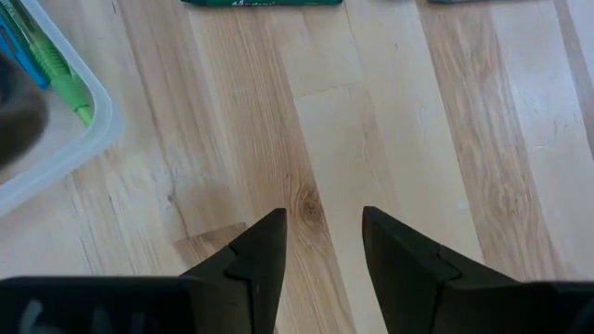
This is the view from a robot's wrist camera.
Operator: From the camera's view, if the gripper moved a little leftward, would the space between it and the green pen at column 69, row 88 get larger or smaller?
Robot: smaller
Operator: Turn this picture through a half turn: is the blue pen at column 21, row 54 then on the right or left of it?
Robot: right
